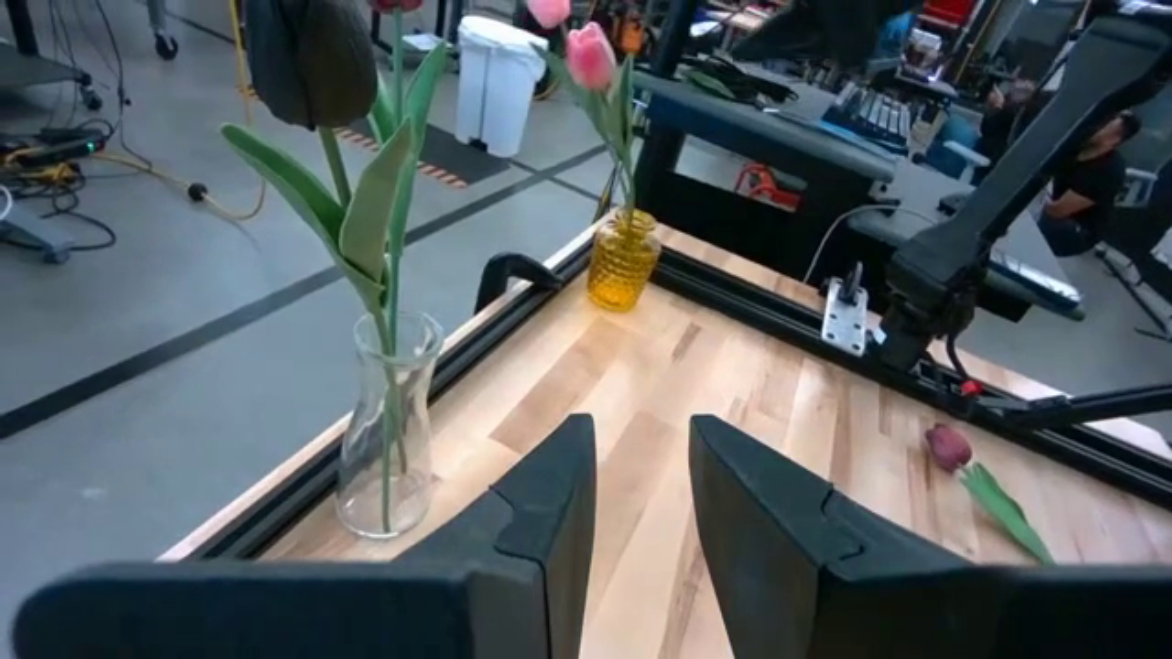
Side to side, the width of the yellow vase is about 7 centimetres.
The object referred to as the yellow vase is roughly 10 centimetres long.
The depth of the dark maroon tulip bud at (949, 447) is 56 centimetres.
